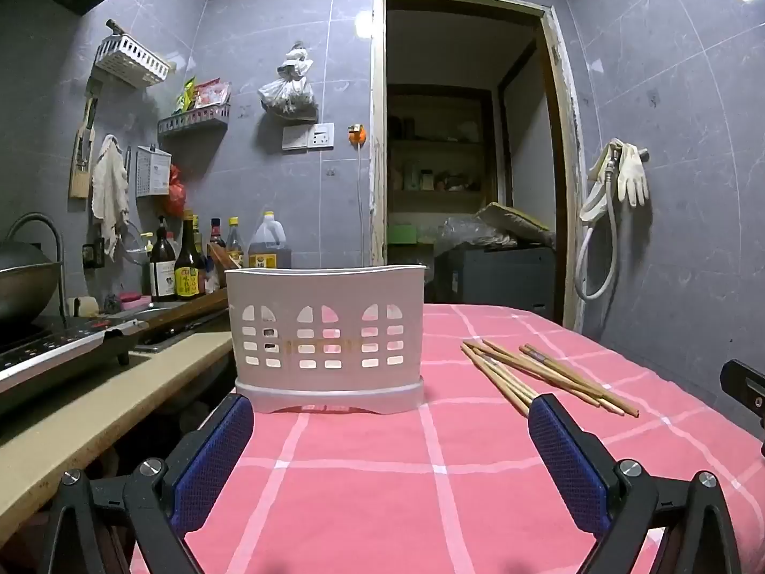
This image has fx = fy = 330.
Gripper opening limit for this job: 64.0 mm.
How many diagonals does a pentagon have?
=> A pentagon has five diagonals.
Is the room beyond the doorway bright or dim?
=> Dim
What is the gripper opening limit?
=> 64.0 mm
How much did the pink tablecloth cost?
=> Can't tell from the photo
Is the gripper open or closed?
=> Open
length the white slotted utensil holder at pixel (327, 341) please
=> Maybe 174 mm.
